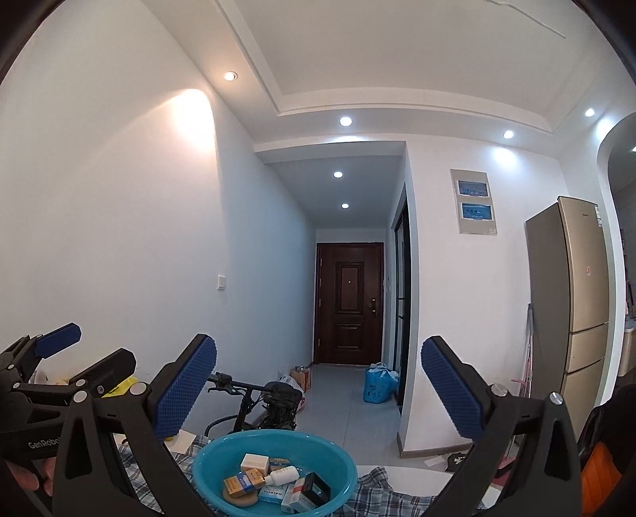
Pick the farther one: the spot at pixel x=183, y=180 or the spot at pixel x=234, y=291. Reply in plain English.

Given the spot at pixel x=183, y=180 and the spot at pixel x=234, y=291, the farther one from the lens is the spot at pixel x=234, y=291.

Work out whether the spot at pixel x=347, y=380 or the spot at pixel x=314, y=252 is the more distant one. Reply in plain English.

When the spot at pixel x=347, y=380 and the spot at pixel x=314, y=252 are compared by camera distance, the farther is the spot at pixel x=314, y=252.

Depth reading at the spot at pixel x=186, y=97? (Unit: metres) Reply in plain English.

Looking through the camera, the spot at pixel x=186, y=97 is about 1.0 m away.

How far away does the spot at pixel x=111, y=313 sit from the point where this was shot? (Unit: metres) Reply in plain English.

Along the camera's viewing axis, the spot at pixel x=111, y=313 is 0.7 m out.

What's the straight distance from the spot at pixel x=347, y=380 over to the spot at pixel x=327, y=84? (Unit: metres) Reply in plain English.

The vector from the spot at pixel x=347, y=380 to the spot at pixel x=327, y=84 has a length of 3.5 m.

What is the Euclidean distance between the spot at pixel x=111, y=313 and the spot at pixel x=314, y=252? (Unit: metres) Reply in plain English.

In the real scene, the spot at pixel x=111, y=313 and the spot at pixel x=314, y=252 are separated by 3.7 m, point to point.

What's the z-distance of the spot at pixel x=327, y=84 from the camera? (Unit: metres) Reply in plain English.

Measured from the camera, the spot at pixel x=327, y=84 is 1.4 m away.

